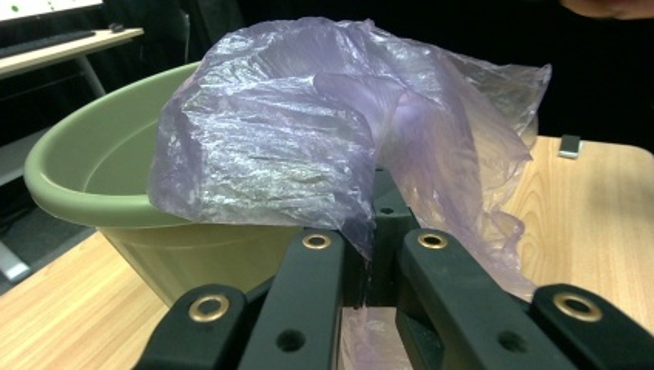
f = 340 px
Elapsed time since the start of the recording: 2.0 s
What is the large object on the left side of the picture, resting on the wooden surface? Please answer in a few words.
A green bucket
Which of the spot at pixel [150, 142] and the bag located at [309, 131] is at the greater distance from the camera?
spot at pixel [150, 142]
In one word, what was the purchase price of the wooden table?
Unknown
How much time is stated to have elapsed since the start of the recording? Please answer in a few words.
2.0 seconds
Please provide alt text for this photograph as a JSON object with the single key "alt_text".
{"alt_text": "A dark robotic gripper holds a translucent purple plastic bag beside a green container on a light wooden table."}
